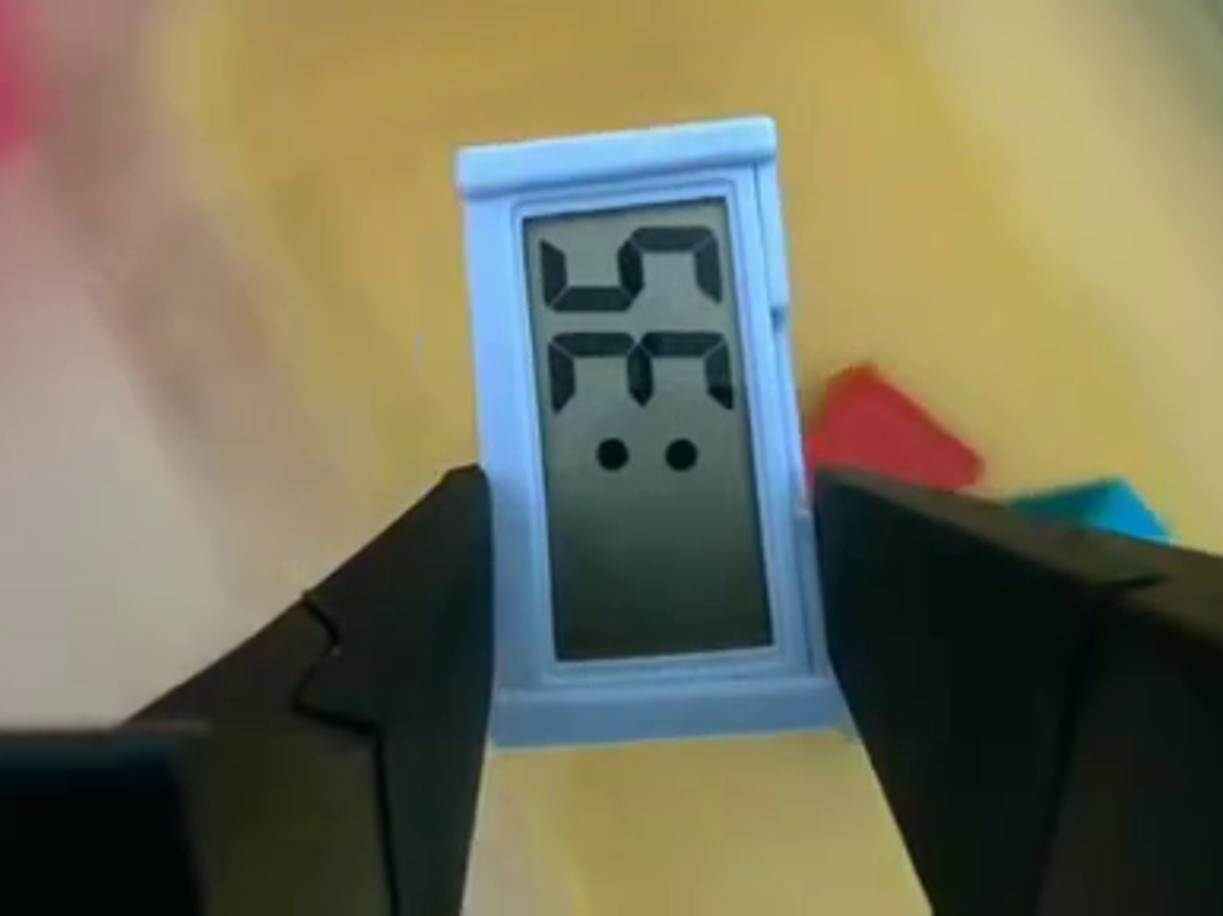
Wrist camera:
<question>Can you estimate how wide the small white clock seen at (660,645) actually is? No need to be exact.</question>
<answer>Around 0.03 meters.</answer>
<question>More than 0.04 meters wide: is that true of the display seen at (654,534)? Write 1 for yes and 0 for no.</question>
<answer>0</answer>
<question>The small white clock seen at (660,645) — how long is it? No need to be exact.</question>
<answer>Around 0.06 meters.</answer>
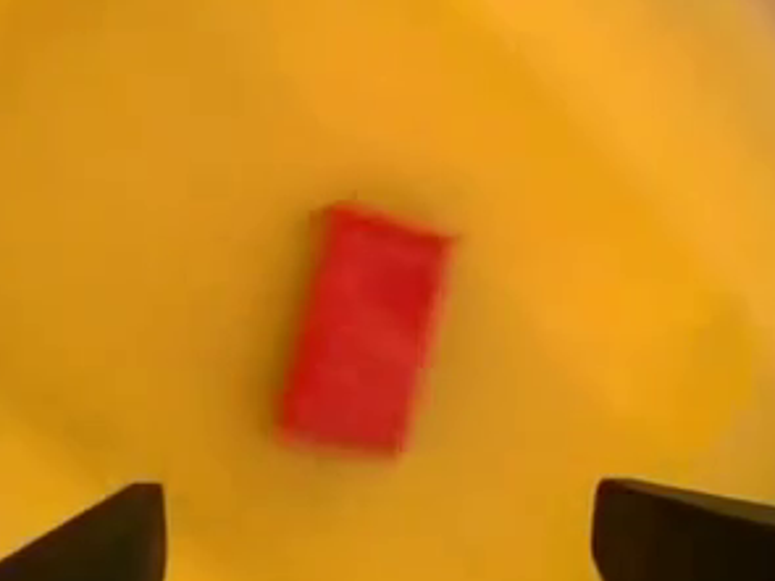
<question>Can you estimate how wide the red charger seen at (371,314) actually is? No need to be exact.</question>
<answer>Around 0.03 meters.</answer>
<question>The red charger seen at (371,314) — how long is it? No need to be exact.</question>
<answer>Around 0.06 meters.</answer>
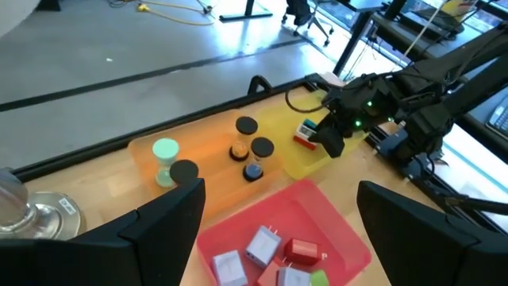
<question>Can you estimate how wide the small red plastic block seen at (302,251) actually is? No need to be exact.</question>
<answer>Around 0.04 meters.</answer>
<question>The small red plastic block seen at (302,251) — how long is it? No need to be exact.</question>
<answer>Around 0.06 meters.</answer>
